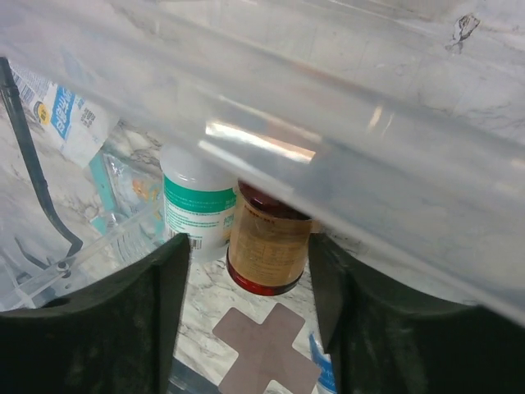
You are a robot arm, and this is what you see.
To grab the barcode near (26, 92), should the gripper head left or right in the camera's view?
left
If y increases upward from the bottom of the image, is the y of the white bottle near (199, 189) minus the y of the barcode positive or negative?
negative
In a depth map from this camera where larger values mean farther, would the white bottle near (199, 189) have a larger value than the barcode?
no
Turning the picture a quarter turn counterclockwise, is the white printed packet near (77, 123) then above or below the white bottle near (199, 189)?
below
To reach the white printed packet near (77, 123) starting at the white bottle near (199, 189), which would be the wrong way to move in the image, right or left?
right
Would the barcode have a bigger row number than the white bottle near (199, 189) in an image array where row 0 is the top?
no
